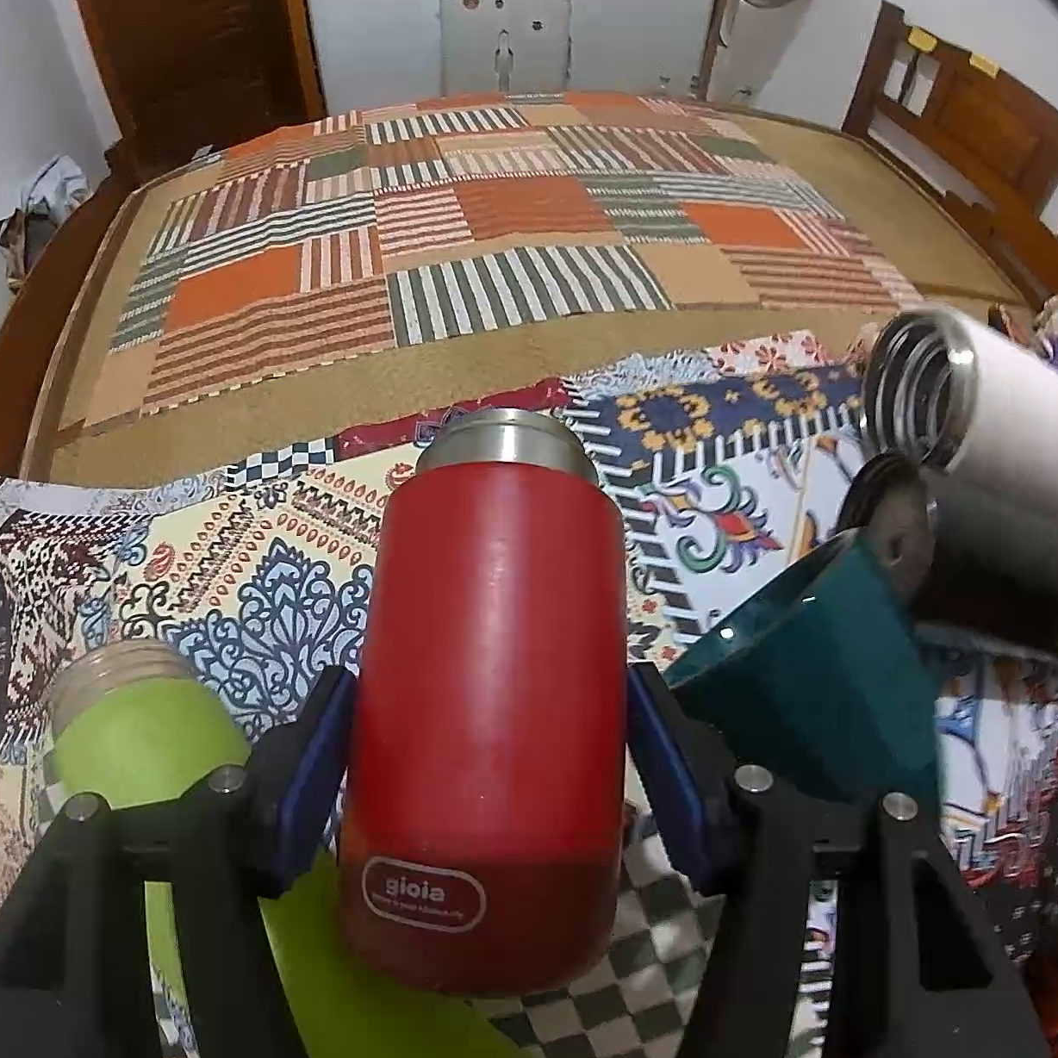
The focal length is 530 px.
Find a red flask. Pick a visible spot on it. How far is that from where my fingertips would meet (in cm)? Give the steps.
Where the fingertips would meet: pixel (491, 677), depth ≈ 13.1 cm
Red flask: pixel (479, 849), depth ≈ 7.7 cm
Ahead = object depth - fingertip depth = 7.7 - 13.1 = -5.4 cm
Right of the fingertips ≈ -0.2 cm
Down from the fingertips ≈ 1.6 cm
Straight-line distance = sqrt(ahead^2 + right^2 + down^2) = sqrt((-5.4)^2 + (-0.2)^2 + 1.6^2) = 5.6 cm
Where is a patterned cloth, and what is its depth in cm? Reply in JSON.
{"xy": [244, 565], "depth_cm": 18.6}
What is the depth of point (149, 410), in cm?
45.7
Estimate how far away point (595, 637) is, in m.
0.099
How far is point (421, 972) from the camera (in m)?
0.069
